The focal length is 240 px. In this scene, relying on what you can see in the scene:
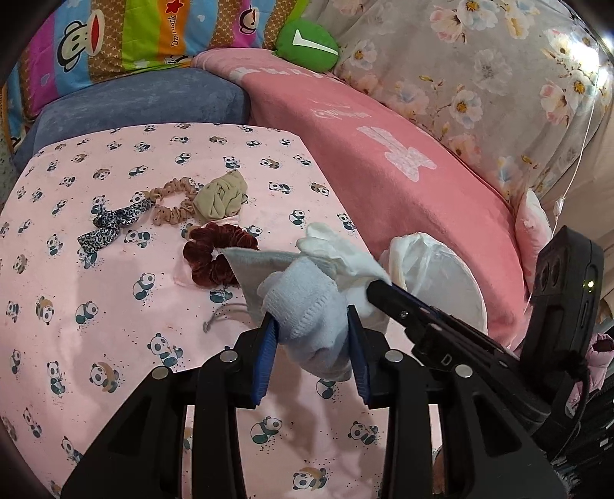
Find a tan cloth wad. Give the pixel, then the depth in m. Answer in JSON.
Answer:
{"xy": [223, 196], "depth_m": 0.263}

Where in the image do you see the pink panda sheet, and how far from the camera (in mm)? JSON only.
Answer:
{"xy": [115, 307], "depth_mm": 172}

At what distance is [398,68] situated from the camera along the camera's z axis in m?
0.81

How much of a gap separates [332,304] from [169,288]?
0.19m

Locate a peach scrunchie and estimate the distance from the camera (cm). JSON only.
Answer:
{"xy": [173, 204], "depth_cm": 26.8}

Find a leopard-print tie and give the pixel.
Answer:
(111, 227)

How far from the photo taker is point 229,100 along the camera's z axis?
609 millimetres

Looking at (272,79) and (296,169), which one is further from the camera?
(272,79)

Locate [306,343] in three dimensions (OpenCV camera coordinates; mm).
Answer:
(-2, 39, 95)

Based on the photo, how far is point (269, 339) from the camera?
9.1 centimetres

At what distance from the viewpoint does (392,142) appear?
603mm

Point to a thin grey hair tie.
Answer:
(221,315)

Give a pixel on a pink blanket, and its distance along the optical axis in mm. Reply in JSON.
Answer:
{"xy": [384, 154], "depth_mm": 506}

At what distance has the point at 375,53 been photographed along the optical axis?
810 mm

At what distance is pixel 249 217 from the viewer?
30.6 cm

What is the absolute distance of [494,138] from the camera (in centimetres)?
69.8

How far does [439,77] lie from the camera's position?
70.8 cm

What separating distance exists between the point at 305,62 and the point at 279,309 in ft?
4.20

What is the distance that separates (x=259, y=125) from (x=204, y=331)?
664 mm

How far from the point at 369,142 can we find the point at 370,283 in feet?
1.50

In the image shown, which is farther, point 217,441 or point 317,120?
point 317,120

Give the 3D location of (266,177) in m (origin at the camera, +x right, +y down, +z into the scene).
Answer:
(-0.075, -0.121, 0.367)

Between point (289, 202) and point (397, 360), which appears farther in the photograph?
point (289, 202)
